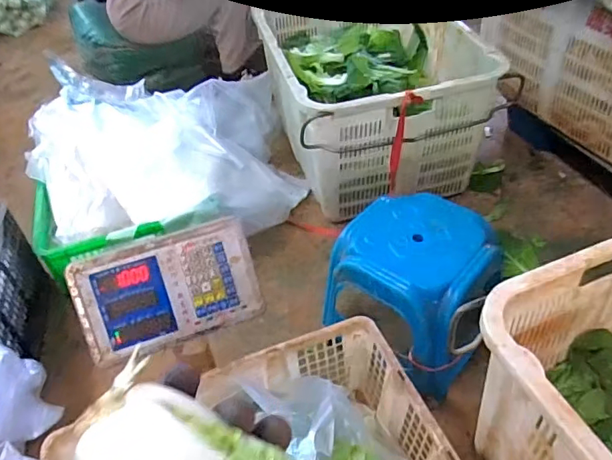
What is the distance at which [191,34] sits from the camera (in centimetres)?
156.6

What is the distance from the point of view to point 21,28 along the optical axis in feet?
7.624

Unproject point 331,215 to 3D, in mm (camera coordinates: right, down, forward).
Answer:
(63, -35, 1245)

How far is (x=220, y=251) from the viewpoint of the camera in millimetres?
710

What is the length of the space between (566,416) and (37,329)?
40.08 inches

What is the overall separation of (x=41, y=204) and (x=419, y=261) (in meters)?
0.901

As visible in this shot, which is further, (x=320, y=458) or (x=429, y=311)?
(x=429, y=311)

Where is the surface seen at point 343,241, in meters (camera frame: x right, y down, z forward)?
(0.066, 0.020, 0.902)

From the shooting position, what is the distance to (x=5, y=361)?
0.835 meters

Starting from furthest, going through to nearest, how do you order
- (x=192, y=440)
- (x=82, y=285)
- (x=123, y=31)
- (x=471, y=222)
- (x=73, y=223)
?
(x=123, y=31), (x=73, y=223), (x=471, y=222), (x=82, y=285), (x=192, y=440)

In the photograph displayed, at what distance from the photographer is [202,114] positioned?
1267mm

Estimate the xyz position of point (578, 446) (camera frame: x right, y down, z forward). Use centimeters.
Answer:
(27.0, 21.4, 50.0)

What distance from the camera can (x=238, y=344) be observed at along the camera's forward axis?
3.426 feet

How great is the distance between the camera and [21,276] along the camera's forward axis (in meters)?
1.072

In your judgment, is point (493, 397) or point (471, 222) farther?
point (471, 222)

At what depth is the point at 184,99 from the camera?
1268 mm

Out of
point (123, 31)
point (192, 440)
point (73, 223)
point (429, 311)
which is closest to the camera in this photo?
point (192, 440)

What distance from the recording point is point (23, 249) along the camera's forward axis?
1.081 meters

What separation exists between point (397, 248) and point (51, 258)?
0.728 m

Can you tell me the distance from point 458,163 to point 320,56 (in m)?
0.446

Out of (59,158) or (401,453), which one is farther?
(59,158)

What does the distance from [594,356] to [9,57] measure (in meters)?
2.412

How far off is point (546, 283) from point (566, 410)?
180 millimetres
